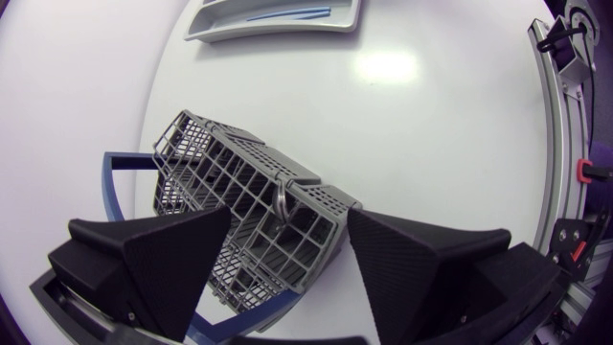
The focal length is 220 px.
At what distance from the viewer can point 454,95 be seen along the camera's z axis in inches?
8.14

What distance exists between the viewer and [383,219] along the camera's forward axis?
70mm

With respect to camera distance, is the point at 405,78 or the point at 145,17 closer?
the point at 405,78

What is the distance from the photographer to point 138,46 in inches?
17.97

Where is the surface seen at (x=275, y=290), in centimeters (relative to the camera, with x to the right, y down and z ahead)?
(-1.7, 10.2, 14.2)

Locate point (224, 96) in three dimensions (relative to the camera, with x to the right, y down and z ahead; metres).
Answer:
(-0.132, -0.108, 0.367)

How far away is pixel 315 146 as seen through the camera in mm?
282

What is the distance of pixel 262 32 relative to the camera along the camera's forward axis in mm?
325

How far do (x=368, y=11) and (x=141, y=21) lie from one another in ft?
2.087

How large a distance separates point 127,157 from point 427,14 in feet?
1.396

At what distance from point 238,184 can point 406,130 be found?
195 mm

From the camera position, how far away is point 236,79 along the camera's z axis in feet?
1.177

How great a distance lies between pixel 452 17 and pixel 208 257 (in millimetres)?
379

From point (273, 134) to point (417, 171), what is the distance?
0.200m

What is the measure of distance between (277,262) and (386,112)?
0.205 metres

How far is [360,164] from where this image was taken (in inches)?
10.00

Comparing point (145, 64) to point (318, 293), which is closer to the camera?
point (318, 293)

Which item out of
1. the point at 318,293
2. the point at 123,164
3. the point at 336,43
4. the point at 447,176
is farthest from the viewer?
the point at 336,43

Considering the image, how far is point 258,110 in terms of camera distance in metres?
0.328

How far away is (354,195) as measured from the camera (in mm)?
253

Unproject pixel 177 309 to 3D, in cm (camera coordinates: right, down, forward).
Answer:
(-4.3, 5.4, 5.4)

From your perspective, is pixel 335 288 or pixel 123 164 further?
pixel 335 288

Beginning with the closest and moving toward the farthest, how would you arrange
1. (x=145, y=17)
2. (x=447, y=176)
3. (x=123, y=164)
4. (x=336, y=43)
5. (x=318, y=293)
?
1. (x=123, y=164)
2. (x=447, y=176)
3. (x=318, y=293)
4. (x=336, y=43)
5. (x=145, y=17)
